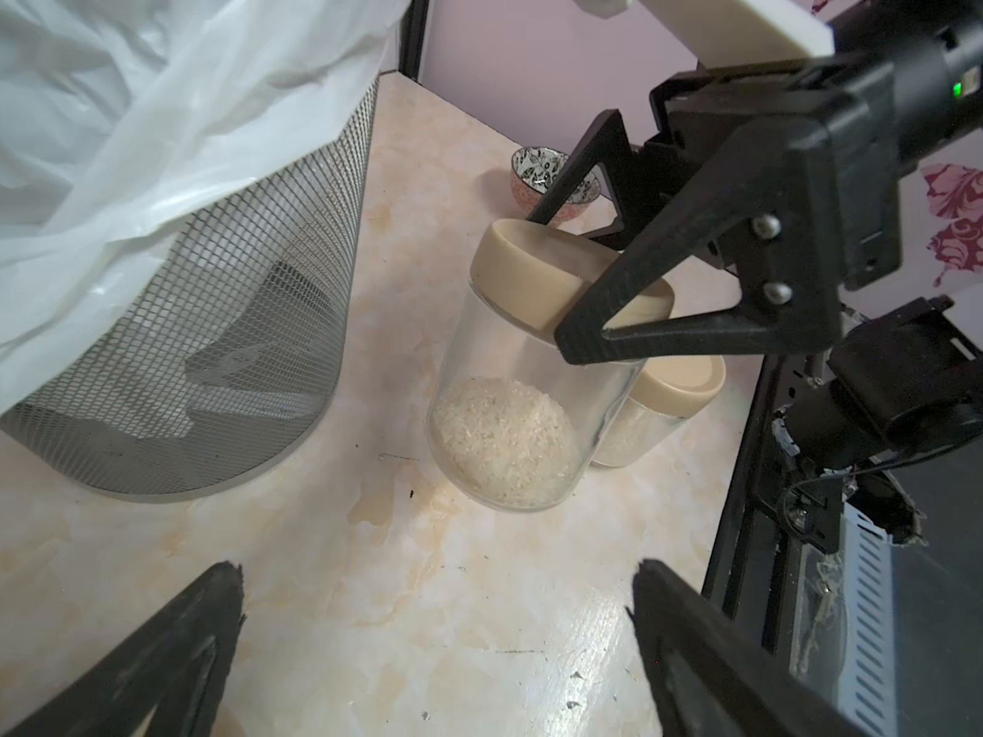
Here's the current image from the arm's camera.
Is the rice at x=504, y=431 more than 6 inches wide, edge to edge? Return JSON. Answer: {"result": false}
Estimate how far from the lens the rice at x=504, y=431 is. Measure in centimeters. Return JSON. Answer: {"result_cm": 16.6}
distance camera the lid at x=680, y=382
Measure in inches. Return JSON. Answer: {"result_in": 10.1}
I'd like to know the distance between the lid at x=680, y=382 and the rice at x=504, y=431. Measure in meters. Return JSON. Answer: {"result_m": 0.155}
